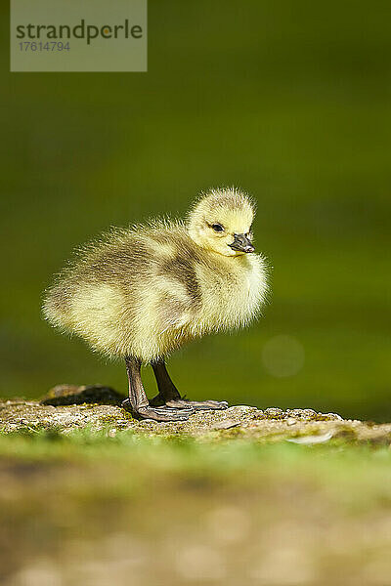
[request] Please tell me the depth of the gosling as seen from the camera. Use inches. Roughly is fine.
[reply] Maybe 33 inches.
